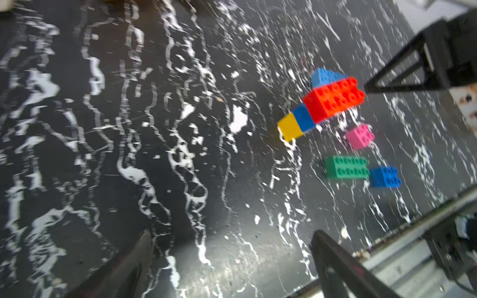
Going by the picture, should the pink brick @ x=360, y=137 be shifted left or right to make it less off-centre?
a) left b) right
a

If you kept only the pixel columns with index above width / 2, would the pink brick @ x=360, y=137 still be visible?
a) yes b) no
a

